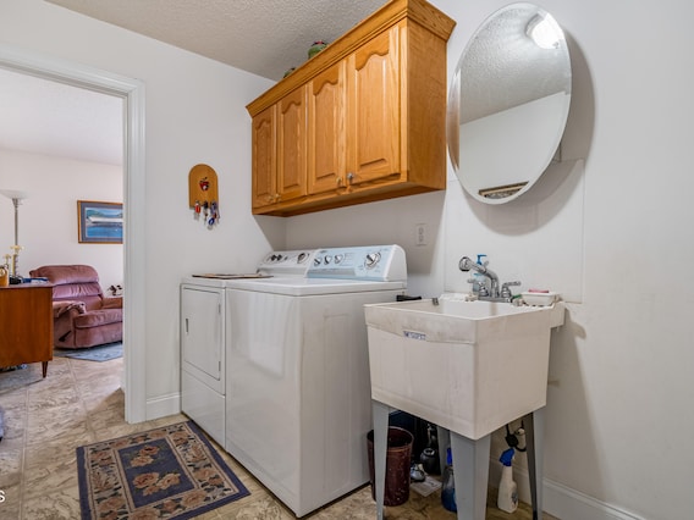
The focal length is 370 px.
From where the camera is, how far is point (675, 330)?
122 cm

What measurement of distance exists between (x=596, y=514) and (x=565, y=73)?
62.8 inches

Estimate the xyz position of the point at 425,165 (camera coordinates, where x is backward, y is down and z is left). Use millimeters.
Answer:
(-1731, -436, -360)

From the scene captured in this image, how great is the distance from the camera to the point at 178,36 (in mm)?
2249

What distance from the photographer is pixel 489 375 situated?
1.10m

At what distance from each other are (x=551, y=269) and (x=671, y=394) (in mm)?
526

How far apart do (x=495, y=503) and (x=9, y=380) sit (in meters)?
3.61

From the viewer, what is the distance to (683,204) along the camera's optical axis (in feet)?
3.92

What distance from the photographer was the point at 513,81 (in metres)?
1.59

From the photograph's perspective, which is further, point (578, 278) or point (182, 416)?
point (182, 416)

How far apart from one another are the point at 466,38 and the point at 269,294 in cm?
149

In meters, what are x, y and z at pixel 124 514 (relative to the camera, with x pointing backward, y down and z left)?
(-1.38, 0.97, 0.85)

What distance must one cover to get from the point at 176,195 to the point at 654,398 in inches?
100

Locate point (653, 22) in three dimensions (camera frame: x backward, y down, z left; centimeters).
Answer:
(-125, -77, -99)

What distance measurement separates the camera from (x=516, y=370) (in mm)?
1215

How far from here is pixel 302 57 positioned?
252 centimetres

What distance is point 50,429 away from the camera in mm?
2069

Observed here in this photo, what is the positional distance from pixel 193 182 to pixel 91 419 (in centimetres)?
160

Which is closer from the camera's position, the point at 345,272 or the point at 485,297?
the point at 485,297

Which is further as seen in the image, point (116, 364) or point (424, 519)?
point (116, 364)

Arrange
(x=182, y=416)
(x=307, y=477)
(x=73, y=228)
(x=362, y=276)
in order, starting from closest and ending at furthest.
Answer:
(x=307, y=477) < (x=362, y=276) < (x=182, y=416) < (x=73, y=228)

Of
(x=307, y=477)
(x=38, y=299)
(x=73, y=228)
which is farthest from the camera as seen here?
(x=73, y=228)

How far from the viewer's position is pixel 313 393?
143 cm
